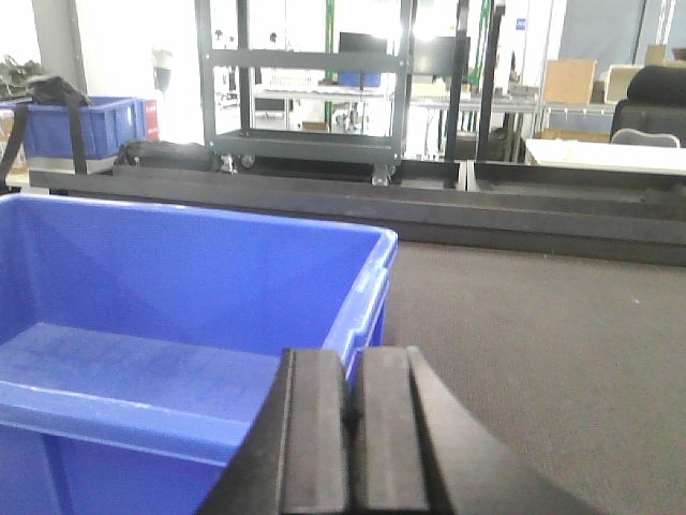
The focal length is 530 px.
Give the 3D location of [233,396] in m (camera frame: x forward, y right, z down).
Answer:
(0.540, -0.112, 0.160)

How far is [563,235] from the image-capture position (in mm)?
985

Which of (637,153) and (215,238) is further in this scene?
(637,153)

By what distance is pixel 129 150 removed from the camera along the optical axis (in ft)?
5.057

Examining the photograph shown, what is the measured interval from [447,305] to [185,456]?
56.9cm

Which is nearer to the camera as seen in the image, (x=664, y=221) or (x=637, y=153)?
(x=664, y=221)

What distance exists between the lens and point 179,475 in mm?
274

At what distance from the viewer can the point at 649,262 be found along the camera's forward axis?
0.971 meters

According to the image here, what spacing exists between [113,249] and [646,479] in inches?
22.99

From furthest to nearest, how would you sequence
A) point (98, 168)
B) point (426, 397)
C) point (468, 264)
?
point (98, 168) > point (468, 264) > point (426, 397)

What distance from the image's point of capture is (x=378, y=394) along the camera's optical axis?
93 millimetres

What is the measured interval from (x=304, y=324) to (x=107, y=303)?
0.244 m

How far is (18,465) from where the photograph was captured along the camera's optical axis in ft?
0.974

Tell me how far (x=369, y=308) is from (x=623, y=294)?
61.7 cm

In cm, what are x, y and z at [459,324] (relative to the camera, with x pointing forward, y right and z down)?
(71.9, 15.8, 11.6)

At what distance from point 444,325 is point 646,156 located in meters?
2.058

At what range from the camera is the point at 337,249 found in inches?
21.88

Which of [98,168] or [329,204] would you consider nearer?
[329,204]

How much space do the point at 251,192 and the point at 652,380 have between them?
0.766 m

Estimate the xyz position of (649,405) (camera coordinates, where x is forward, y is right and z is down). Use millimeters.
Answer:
(565, 324, 176)

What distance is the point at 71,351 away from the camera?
24.08 inches

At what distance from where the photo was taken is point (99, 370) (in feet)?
1.894

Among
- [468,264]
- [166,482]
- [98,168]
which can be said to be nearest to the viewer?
[166,482]
